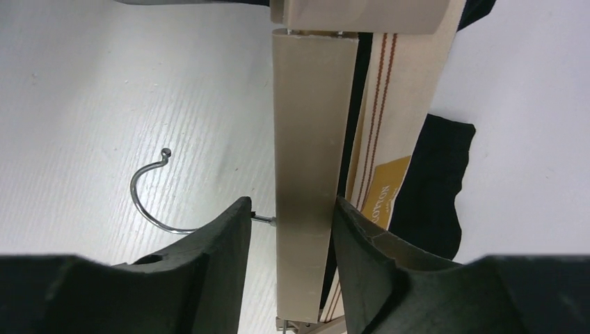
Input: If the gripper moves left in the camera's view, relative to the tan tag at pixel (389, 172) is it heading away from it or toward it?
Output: away from it
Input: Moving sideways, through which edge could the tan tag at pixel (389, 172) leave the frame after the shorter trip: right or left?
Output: right
